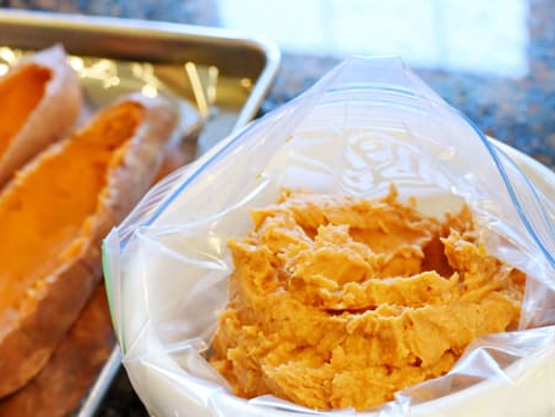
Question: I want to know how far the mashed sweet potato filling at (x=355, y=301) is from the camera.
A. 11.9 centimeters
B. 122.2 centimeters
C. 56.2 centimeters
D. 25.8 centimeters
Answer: C.

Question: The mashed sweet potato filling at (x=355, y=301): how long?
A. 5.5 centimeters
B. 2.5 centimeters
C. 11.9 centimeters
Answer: C.

